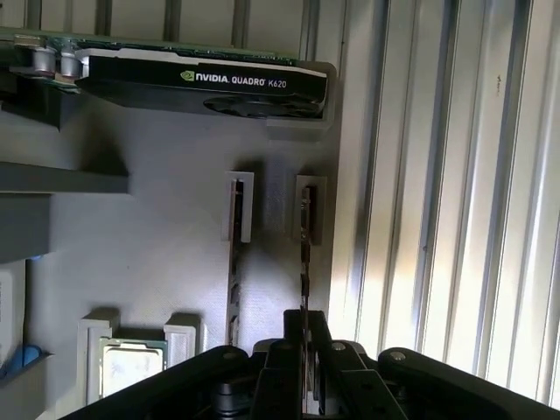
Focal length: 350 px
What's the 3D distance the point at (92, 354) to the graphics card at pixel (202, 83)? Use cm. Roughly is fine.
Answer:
16 cm
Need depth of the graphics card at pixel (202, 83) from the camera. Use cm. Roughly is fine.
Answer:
12 cm
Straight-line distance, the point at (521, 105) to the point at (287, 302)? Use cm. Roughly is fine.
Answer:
17 cm
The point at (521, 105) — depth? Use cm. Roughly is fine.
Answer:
19 cm
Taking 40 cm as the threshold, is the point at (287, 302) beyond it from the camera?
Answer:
nope
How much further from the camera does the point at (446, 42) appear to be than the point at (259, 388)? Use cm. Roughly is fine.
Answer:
10 cm
